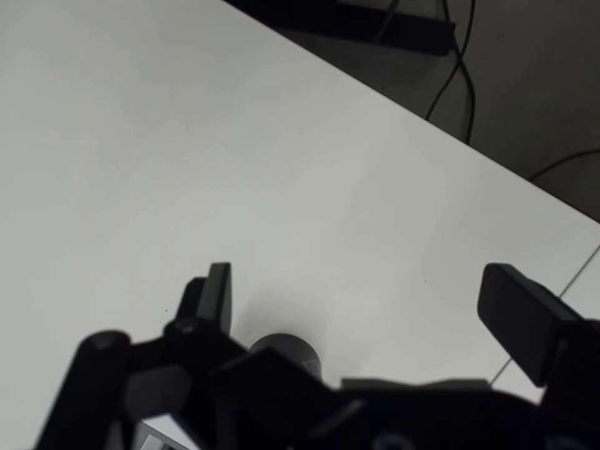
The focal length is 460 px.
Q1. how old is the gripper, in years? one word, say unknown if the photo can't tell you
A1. Unknown

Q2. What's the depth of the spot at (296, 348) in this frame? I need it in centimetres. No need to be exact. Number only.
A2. 45

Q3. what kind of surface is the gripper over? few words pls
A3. a plain white tabletop

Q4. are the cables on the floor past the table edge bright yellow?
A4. No, the cables there are dark, not bright yellow.

